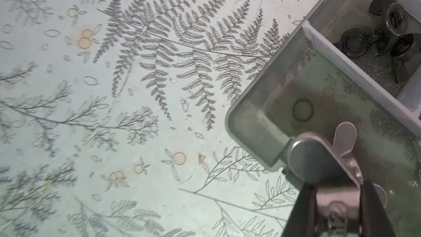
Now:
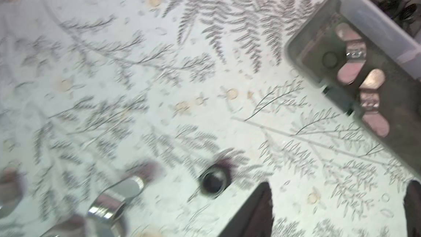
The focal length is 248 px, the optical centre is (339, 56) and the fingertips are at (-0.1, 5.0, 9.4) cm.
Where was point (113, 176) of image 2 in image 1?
out of view
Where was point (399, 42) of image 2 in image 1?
[384, 99]
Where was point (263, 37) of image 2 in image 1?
[218, 83]
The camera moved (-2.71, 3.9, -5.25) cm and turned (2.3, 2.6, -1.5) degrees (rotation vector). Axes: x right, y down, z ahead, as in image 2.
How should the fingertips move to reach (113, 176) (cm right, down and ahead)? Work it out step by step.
Same point in image 1: out of view, so can't triangulate
Depth by eye ≈ 20.0 cm
Right of the camera ≈ -18.3 cm
Down from the camera ≈ 9.1 cm
From the fingertips = (right, down, depth) - fingertips = (-18.3, 9.1, 20.0) - (-0.1, 5.0, 9.4) = (-18.2, 4.1, 10.6) cm
Between the fingers? no
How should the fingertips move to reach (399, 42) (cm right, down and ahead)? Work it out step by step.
Same point in image 1: (384, 99)
Lens distortion: small
With the camera's turn undone = (384, 99) rotated by (-2.3, -2.6, 1.5) degrees = (372, 110)
Parallax in y = 110 - 42 = 68 px
Pixels from centre = 110 - 56 = 54 px
Depth = (focal length * move down - pixels from centre * move ahead) / parallax = (248 * 3.9 - 54 * (-5.25)) / 68 = (967.2 - (-283.5)) / 68 = 1250.7 / 68 = 18.4 cm
Right of the camera = (x - centre x) * depth / focal length = (399 - 339) * 18.4 / 248 = 4.5 cm
Down from the camera = (y - centre y) * depth / focal length = (42 - 56) * 18.4 / 248 = -1.0 cm
From the fingertips = (right, down, depth) - fingertips = (4.5, -1.0, 18.4) - (-0.1, 5.0, 9.4) = (4.6, -6.0, 9.0) cm
Between the fingers? no
